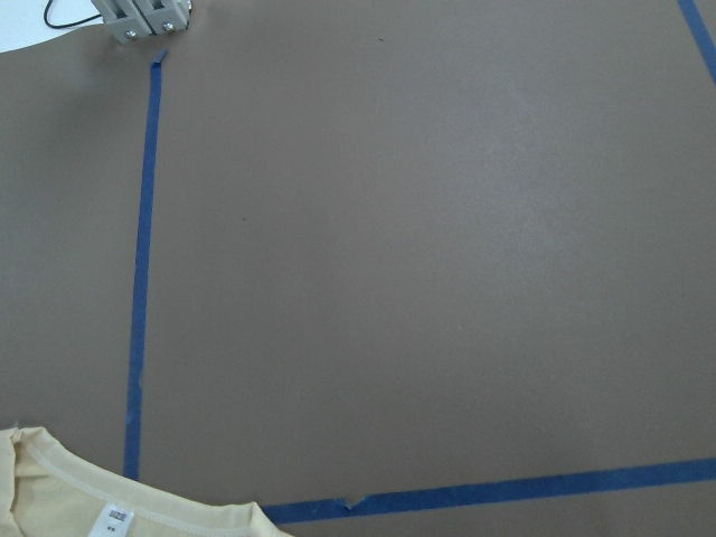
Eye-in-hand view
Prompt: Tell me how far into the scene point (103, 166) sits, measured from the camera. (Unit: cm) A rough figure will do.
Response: roughly 40 cm

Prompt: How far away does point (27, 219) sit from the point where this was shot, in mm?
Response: roughly 390 mm

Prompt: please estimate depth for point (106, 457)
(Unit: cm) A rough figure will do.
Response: roughly 31 cm

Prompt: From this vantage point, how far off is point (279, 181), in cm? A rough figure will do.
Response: roughly 36 cm

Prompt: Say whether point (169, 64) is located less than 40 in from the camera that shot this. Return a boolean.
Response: true

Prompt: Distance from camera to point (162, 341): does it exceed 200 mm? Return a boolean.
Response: true

